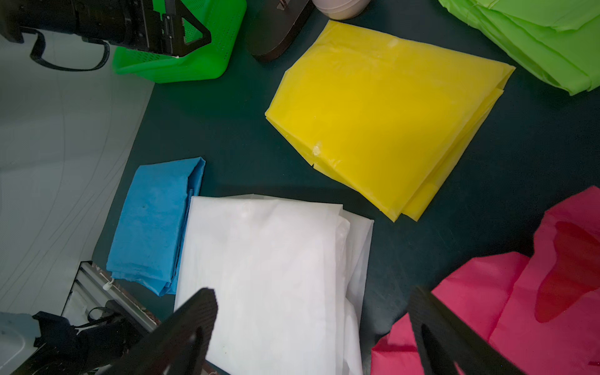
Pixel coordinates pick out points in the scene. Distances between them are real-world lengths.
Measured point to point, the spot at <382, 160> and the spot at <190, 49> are 327 mm apart.
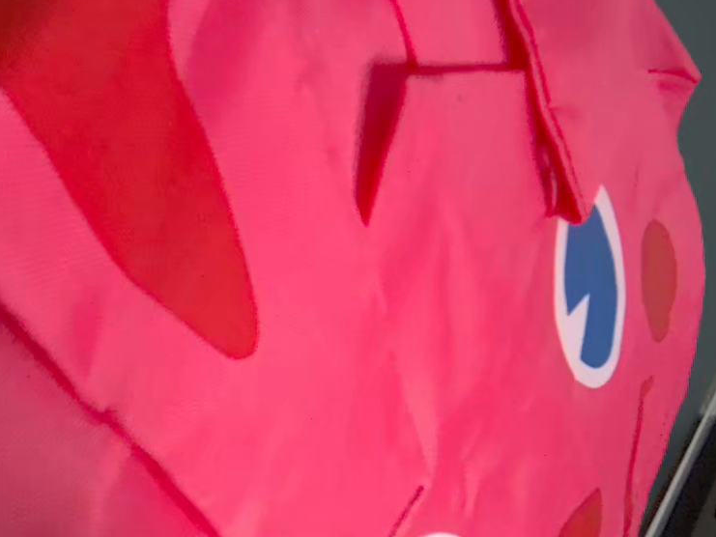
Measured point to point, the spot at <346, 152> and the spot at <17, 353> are 65 mm apart.
